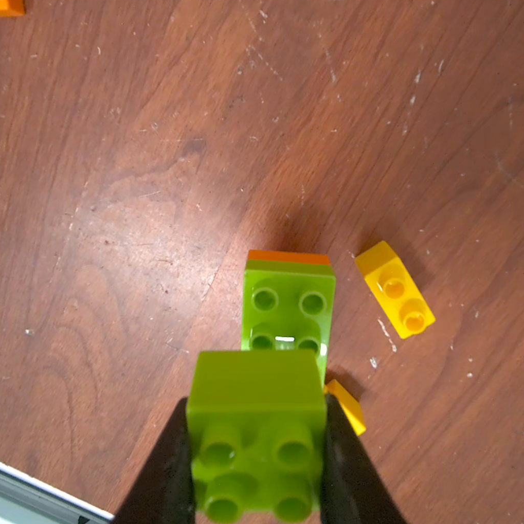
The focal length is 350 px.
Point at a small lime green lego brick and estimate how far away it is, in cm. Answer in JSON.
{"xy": [255, 408], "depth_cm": 7.8}
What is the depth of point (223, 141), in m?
0.147
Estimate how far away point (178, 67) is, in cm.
14.1
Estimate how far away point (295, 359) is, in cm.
9.2
